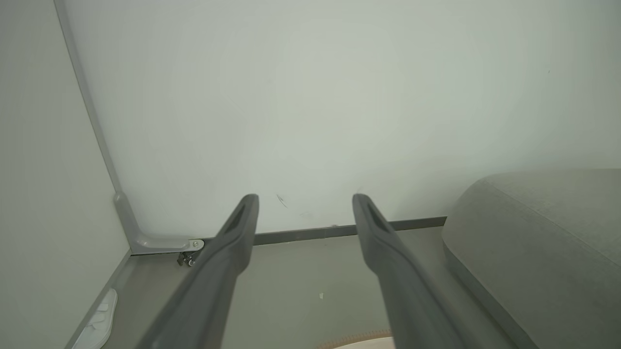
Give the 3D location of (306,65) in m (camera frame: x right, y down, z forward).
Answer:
(-0.009, -0.262, 0.605)

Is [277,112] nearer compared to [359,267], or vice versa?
[277,112]

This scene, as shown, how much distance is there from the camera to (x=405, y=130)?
2.405 ft

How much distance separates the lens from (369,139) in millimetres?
727

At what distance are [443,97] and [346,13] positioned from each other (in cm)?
37.7

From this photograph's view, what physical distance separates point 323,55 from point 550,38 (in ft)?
2.287

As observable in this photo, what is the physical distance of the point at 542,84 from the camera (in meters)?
0.733

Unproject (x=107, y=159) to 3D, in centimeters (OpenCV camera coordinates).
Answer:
(-52.5, -2.2, 59.7)

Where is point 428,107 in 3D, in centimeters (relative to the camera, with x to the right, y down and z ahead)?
(35.5, -18.3, 71.1)

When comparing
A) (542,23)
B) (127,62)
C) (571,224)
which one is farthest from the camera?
(542,23)

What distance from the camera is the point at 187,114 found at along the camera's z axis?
0.607 meters

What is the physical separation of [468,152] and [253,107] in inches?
28.75

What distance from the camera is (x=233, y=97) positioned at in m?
0.610

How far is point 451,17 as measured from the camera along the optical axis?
0.605 m

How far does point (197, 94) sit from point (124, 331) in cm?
60.7

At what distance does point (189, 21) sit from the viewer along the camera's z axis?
0.522 m

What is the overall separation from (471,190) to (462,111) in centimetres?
26.1

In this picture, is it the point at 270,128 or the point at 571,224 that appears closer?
the point at 571,224

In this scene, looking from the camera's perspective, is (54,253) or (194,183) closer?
(54,253)

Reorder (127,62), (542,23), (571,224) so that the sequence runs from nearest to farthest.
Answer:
(571,224) → (127,62) → (542,23)

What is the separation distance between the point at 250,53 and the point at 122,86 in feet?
1.037

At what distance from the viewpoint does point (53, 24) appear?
17.05 inches

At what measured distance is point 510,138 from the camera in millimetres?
815
